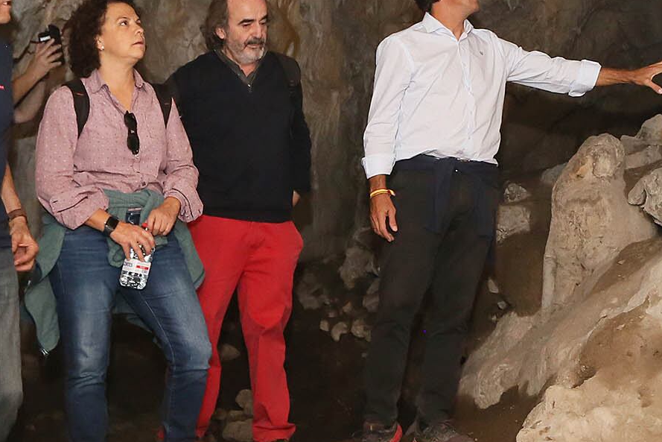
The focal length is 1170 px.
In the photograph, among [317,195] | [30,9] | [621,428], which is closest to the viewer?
[621,428]

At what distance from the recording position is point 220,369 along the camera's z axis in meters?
6.58

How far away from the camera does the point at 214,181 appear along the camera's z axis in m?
5.17

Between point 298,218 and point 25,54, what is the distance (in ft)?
9.08

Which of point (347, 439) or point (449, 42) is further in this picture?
point (347, 439)

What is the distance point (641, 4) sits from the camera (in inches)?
363

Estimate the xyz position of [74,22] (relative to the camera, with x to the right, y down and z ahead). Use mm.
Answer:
(-1014, -788, 4730)

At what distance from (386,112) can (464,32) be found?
1.69 ft

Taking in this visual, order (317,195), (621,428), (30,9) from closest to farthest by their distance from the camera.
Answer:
(621,428) < (30,9) < (317,195)

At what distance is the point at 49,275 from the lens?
15.3ft

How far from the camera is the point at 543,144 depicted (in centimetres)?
913

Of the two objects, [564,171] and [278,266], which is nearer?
[278,266]

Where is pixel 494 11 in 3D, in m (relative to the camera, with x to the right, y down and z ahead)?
(1.24, -1.58, 8.73)

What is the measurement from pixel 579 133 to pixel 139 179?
5.48 m

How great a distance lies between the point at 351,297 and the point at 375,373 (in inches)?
121

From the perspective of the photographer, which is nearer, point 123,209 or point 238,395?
point 123,209

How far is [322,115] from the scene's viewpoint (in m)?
8.33

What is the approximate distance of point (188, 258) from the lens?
481 centimetres

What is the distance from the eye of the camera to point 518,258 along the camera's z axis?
686 centimetres

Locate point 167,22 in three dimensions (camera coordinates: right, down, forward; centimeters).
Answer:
(-102, -125, 745)

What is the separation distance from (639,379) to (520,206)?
2.78m

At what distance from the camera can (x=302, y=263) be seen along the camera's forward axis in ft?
27.2

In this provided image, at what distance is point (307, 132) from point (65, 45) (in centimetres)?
154
